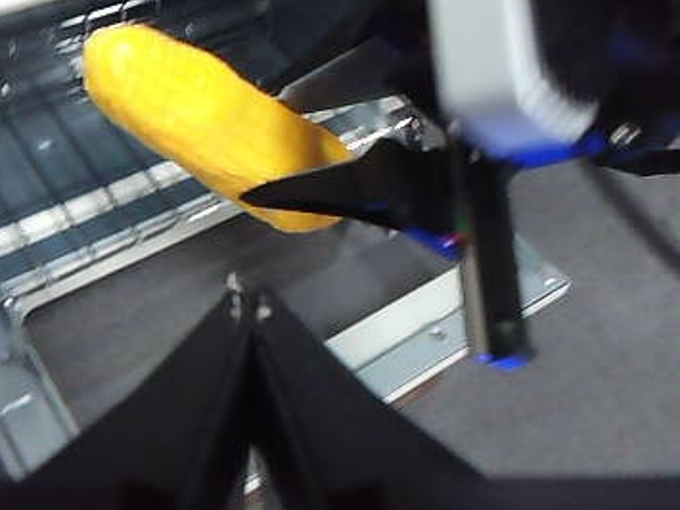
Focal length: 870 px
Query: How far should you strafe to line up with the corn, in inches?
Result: Left: 1.1 in
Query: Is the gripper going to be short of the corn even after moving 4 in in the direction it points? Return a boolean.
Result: True
